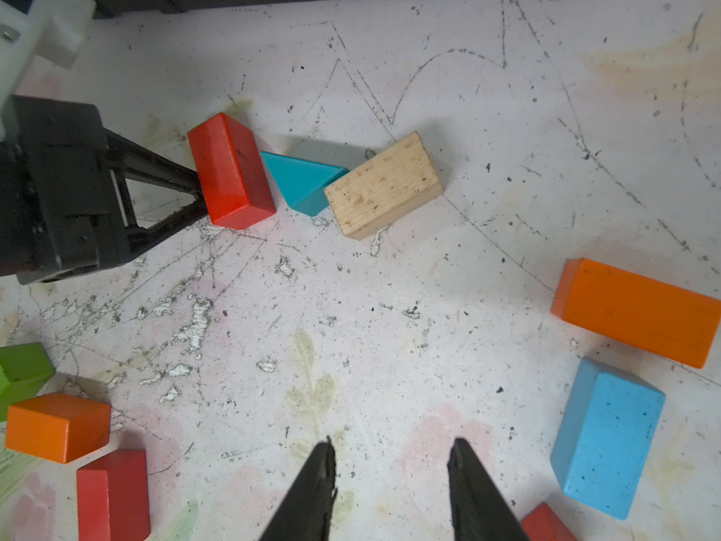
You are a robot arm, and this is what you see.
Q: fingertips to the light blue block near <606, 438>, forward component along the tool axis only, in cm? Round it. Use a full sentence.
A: Along where the gripper points, the separation between its tips and the light blue block near <606, 438> is 5 cm.
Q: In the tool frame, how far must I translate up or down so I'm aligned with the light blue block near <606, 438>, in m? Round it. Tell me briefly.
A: Shift 0.05 m down.
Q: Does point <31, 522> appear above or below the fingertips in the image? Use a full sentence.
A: Point <31, 522> appears below the fingertips in the image.
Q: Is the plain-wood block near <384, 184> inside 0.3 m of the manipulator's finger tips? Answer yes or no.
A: Yes.
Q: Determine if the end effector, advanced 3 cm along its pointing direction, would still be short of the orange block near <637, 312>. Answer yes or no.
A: Yes.
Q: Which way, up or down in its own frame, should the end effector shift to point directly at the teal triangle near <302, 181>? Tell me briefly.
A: It's up.
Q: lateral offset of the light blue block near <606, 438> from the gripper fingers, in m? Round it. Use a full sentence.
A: The side offset from the fingertips to the light blue block near <606, 438> works out to 0.10 m to the right.
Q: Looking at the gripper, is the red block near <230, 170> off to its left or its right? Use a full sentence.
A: The red block near <230, 170> is positioned to the gripper's left.
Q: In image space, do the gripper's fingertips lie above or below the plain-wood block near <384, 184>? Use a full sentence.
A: In the photo, the gripper's fingertips are below the plain-wood block near <384, 184>.
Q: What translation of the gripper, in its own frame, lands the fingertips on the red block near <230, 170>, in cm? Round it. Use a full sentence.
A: Move 10 cm to the left, 4 cm up and 15 cm forward.
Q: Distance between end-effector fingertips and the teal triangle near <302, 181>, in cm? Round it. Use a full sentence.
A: From the end effector fingertips to the teal triangle near <302, 181> it is 15 cm.
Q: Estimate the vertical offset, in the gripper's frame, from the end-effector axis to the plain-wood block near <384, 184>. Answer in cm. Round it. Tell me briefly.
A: Shift 4 cm up.
